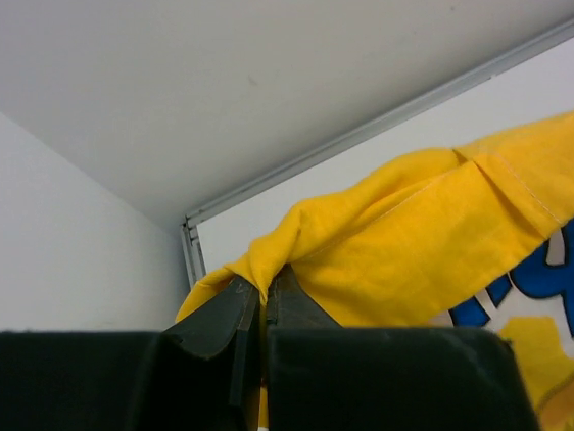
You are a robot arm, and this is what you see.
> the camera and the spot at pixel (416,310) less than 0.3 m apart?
yes
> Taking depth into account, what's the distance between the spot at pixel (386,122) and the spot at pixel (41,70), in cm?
I get 64 cm.
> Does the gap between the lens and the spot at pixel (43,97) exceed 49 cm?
yes
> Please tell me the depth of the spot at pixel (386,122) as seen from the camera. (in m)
Roughly 0.84 m from the viewpoint.
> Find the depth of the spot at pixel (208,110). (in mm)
It's 726 mm away.
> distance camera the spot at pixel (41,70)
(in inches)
Maybe 23 in.
